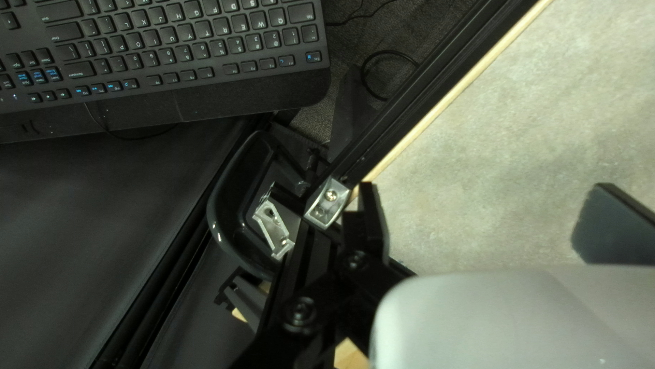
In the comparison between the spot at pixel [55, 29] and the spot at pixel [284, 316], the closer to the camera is the spot at pixel [284, 316].
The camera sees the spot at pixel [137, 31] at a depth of 37.3 cm.
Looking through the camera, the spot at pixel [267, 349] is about 8.9 cm away.
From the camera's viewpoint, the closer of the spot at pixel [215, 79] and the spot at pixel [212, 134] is the spot at pixel [215, 79].
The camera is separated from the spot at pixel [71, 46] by 38.6 cm.
